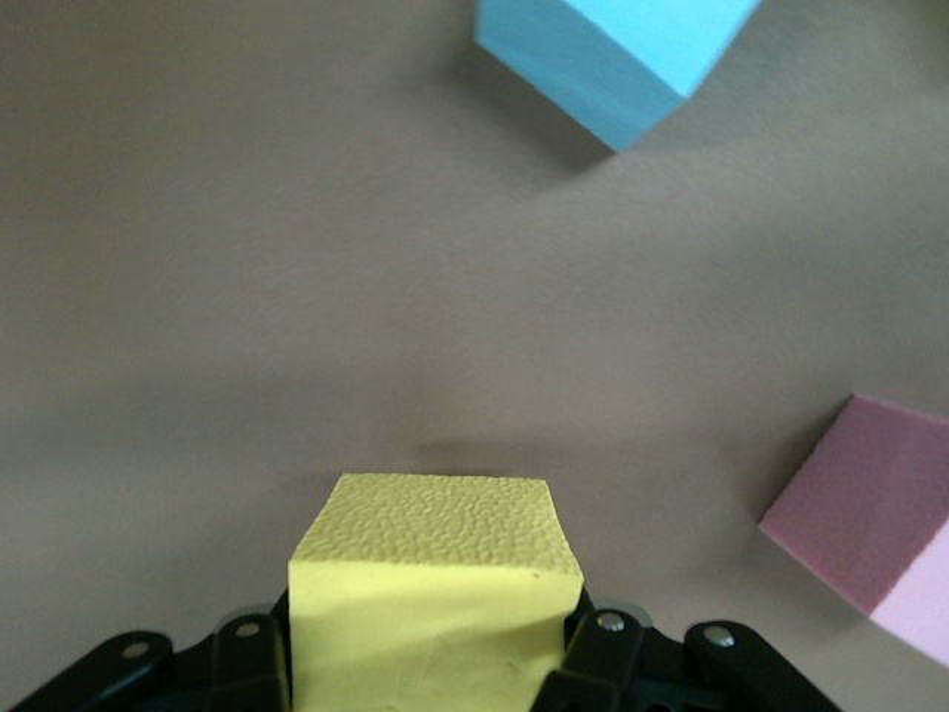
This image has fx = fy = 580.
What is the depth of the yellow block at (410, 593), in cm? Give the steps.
Actual size ≈ 5.6 cm
Edge pixels: (289, 593), (579, 593)
Size in the image = 579 − 289 = 290 px
Distance = focal length × actual size ÷ size in the image = 580 × 5.6 ÷ 290 = 11.2 cm
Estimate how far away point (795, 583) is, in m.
0.216
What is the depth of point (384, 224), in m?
0.193
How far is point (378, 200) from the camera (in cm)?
19.2
